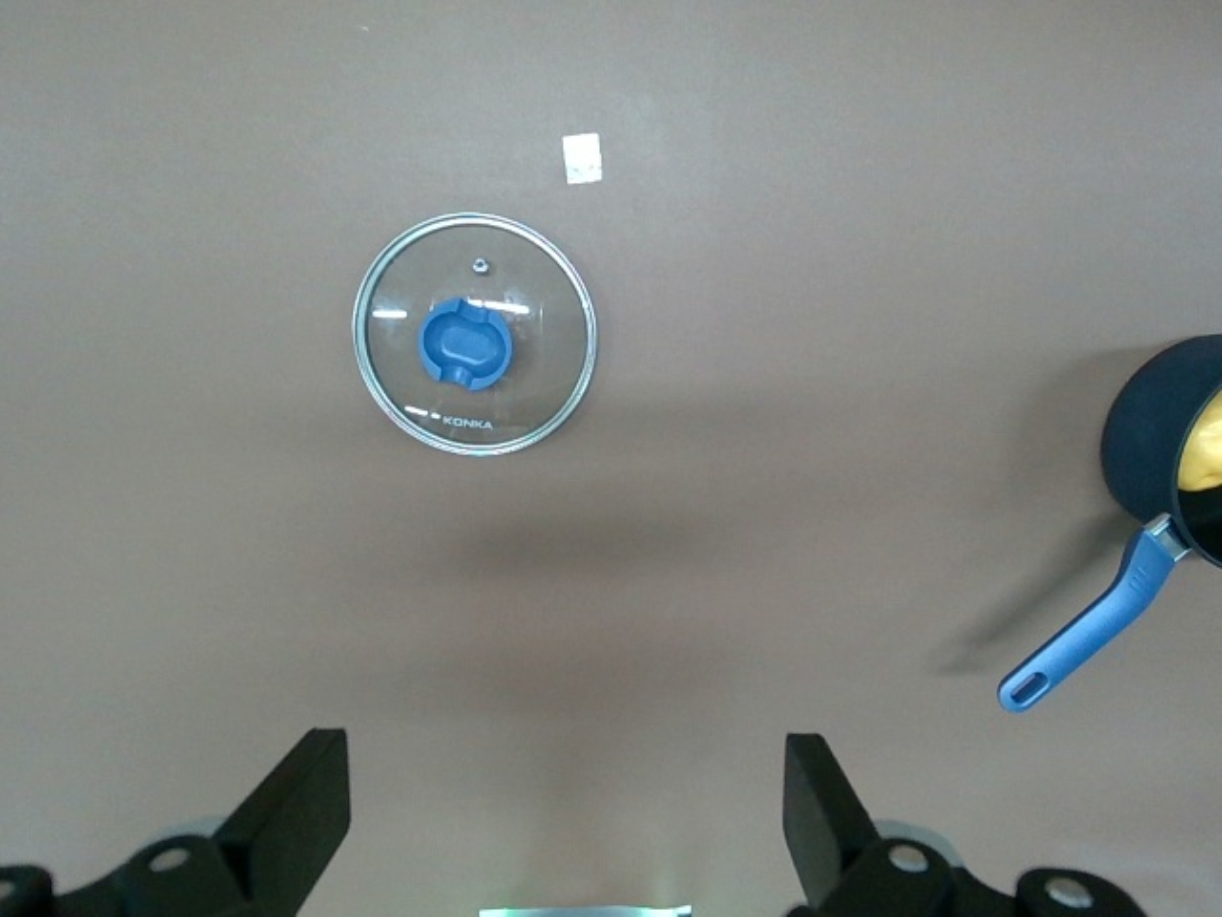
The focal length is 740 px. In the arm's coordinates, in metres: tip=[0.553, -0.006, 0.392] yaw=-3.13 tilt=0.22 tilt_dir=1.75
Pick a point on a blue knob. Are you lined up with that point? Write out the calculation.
Blue knob: pixel (464, 339)
Where the gripper would land: (581, 392)
Offset right in the picture ≈ -0.075 m
Offset up in the picture ≈ 0.046 m
Picture right, in the arm's axes = (cos(yaw), sin(yaw)) = (cos(-3.13), sin(-3.13)) = (-1.000, -0.012)
Picture up, in the arm's axes = (-sin(yaw), cos(yaw)) = (0.012, -1.000)
Move = offset right · picture right + offset up · picture up = -0.075 · (-1.000, -0.012) + 0.046 · (0.012, -1.000) = (0.076, -0.045) m
Target = tip + move = (0.553, -0.006) + (0.076, -0.045) = (0.629, -0.051) m
Distance to move = √(0.076² + (-0.045)²) = 0.088 m
Lined up (within 0.02 m)? 0.088 ≥ 0.02, so no
